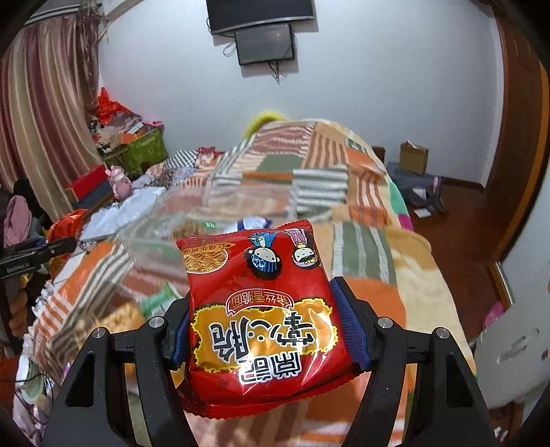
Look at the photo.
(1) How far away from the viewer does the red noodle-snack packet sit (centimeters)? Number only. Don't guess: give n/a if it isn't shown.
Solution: 8.5
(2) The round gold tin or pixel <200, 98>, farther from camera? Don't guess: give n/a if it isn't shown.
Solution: n/a
